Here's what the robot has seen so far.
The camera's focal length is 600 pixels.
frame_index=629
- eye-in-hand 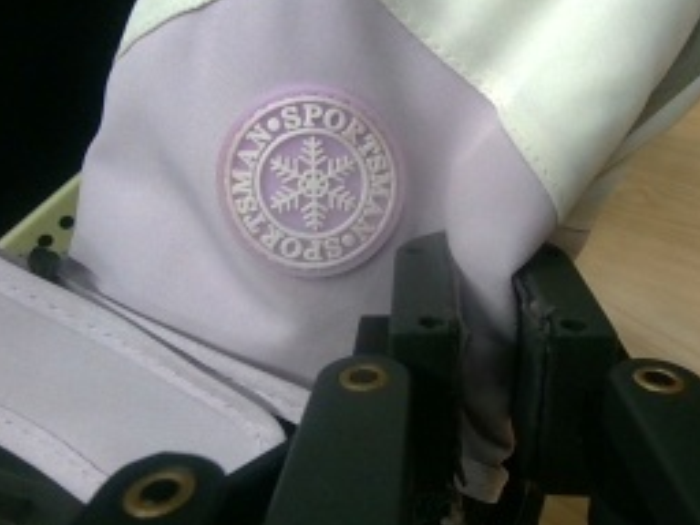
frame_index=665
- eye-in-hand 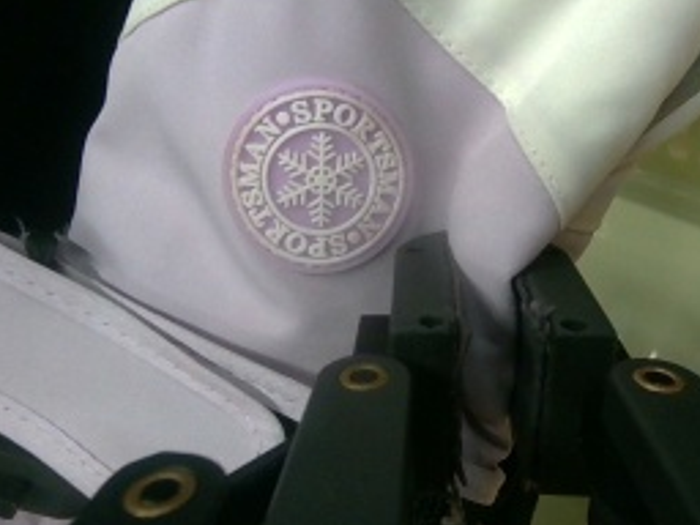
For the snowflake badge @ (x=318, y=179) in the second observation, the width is 1.1in.
